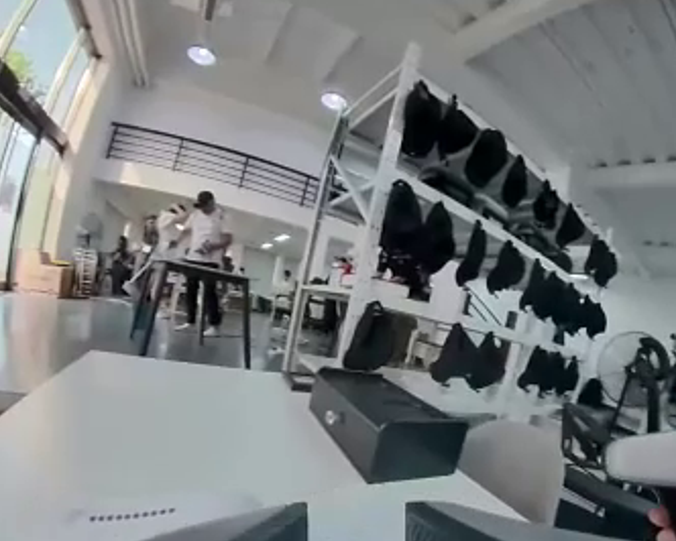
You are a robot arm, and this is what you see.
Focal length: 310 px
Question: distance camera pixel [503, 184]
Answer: 127.2 cm

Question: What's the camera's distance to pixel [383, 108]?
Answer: 133.8 cm

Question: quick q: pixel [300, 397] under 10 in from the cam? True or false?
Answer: False

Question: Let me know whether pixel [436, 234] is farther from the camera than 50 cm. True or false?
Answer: True

